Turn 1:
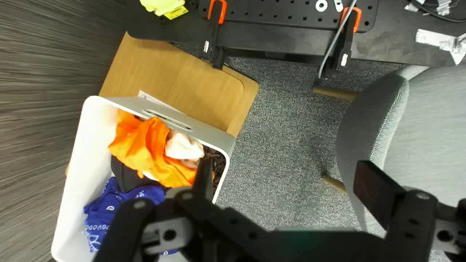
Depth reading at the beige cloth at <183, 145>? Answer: I'd estimate 44.5 centimetres.
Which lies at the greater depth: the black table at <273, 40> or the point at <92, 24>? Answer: The point at <92, 24>, it's more distant.
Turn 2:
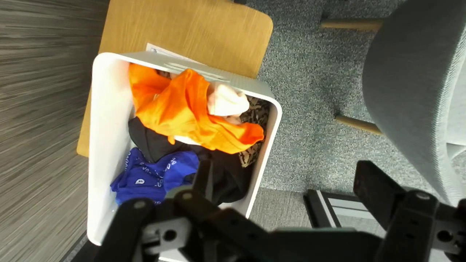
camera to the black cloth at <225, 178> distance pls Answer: That's 50.0 centimetres.
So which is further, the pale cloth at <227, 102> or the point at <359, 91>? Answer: It's the point at <359, 91>.
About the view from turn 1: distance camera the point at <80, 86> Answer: 80.0 centimetres from the camera.
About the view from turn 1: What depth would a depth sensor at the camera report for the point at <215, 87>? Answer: I'd say 61.1 centimetres.
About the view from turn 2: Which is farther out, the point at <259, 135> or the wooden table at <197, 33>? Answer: The wooden table at <197, 33>, by depth.
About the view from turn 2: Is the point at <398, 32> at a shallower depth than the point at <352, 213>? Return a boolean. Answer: true
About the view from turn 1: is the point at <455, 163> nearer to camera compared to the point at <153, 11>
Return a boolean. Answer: false
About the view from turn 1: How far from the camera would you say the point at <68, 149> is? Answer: 83.3 centimetres, roughly.
